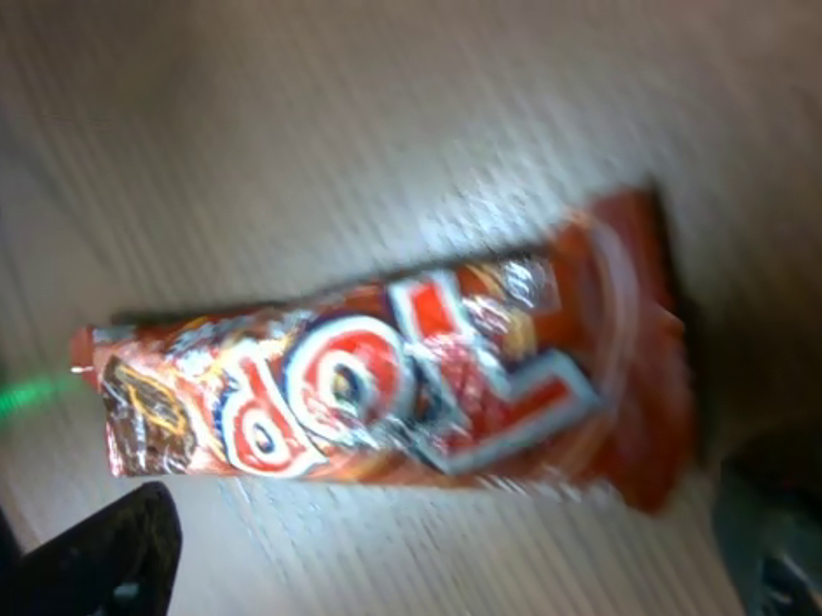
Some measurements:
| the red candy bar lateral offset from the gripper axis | 0.8 centimeters left |
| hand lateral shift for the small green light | 17.8 centimeters left |
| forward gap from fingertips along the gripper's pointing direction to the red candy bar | 1.6 centimeters |
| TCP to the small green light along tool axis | 12.5 centimeters |
